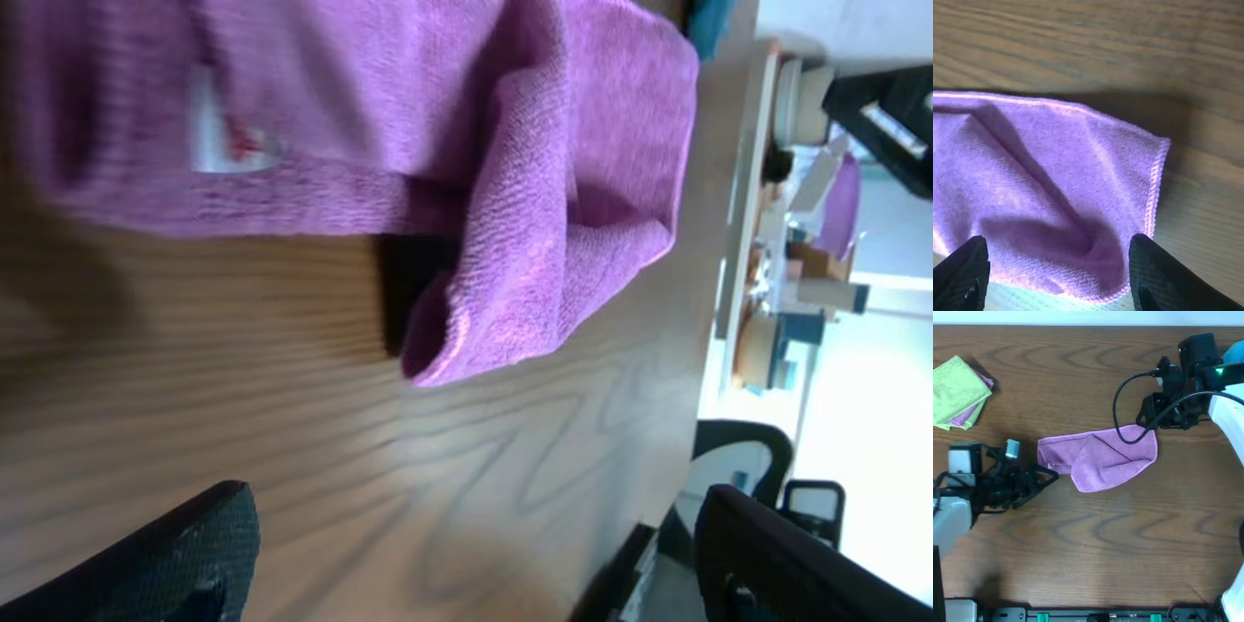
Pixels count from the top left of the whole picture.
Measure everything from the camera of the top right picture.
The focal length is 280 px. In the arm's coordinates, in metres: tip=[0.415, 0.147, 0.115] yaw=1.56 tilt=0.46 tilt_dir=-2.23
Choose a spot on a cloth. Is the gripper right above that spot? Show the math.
Cloth: at (1014, 194)
Going straight down, the gripper lands at: (1114, 180)
Offset right in the picture ≈ -0.076 m
Offset up in the picture ≈ -0.017 m
Picture right, in the arm's axes = (cos(yaw), sin(yaw)) = (cos(1.56), sin(1.56)) = (0.011, 1.000)
Picture up, in the arm's axes = (-sin(yaw), cos(yaw)) = (-1.000, 0.011)
Move = offset right × picture right + offset up × picture up = -0.076 × (0.011, 1.000) + (-0.017) × (-1.000, 0.011) = (0.016, -0.076) m
New position = tip + move = (0.415, 0.147) + (0.016, -0.076) = (0.431, 0.071) m
Length of the move = √(0.016² + (-0.076)²) = 0.078 m
Lined up (within 0.02 m)? 0.078 ≥ 0.02, so no
